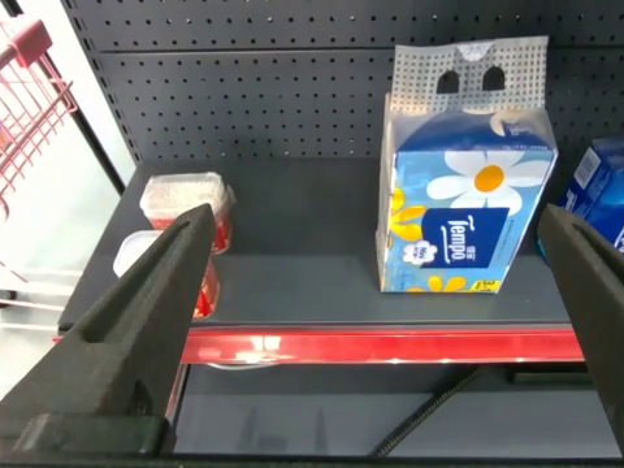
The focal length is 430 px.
> What's the camera depth reading for the blue tissue pack @ (x=473, y=182)?
0.358 m
> What's the camera depth reading for the surface at (x=165, y=99)?
0.606 m
> What's the camera depth reading for the surface at (x=464, y=401)?
0.778 m
> What's the camera depth reading for the surface at (x=529, y=64)?
0.345 m
> What's the camera depth reading for the surface at (x=406, y=95)?
0.358 m
> What's the camera depth reading for the surface at (x=264, y=300)?
0.494 m
> Checking: how far is the surface at (x=276, y=330) from my camera right now?
0.469 m
> Give the 3D distance separating the blue tissue pack @ (x=473, y=182) and the surface at (x=529, y=64).
0.108 m
